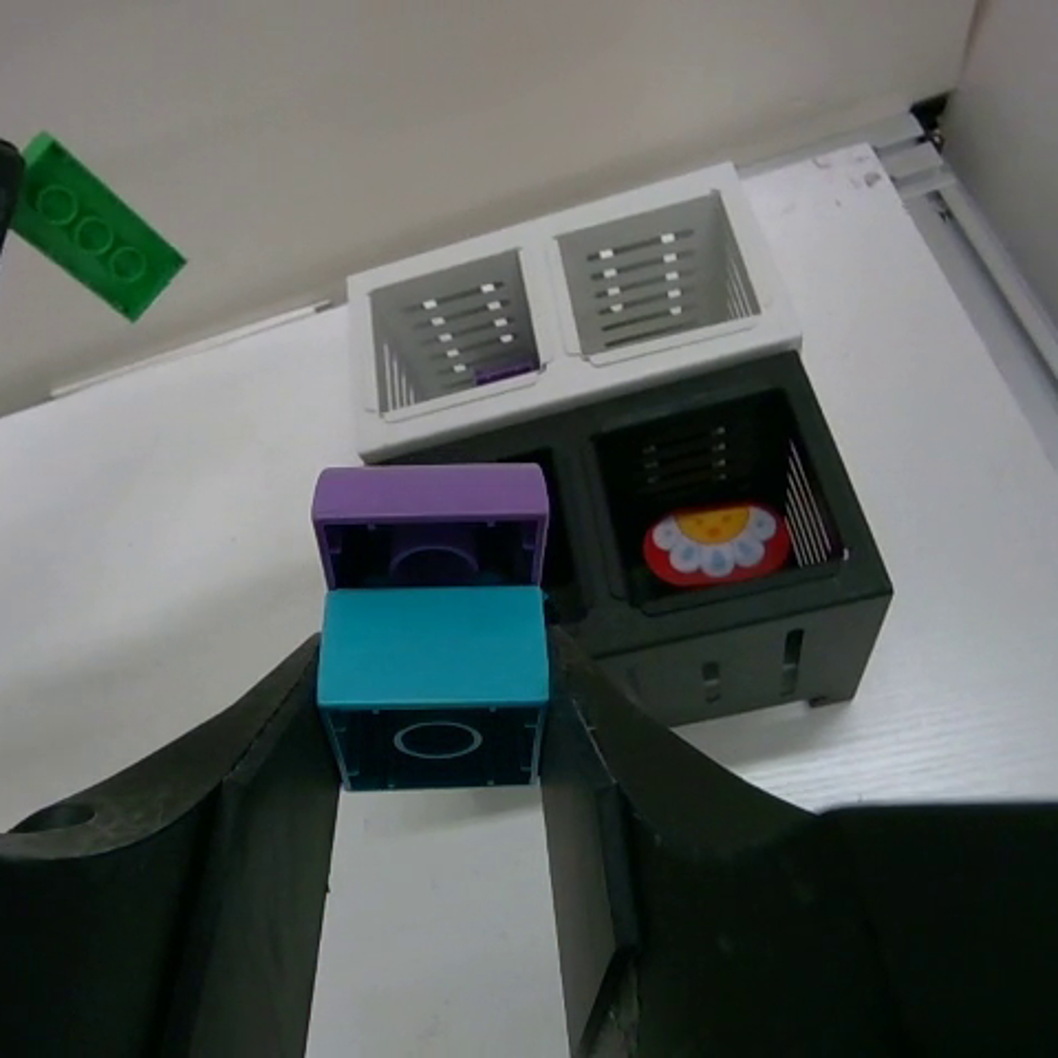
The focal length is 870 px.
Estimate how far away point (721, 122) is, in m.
0.554
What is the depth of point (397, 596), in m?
0.130
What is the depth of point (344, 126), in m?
0.520
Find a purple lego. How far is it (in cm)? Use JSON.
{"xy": [397, 527], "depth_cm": 13.0}
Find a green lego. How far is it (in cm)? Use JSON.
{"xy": [69, 219], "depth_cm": 28.0}
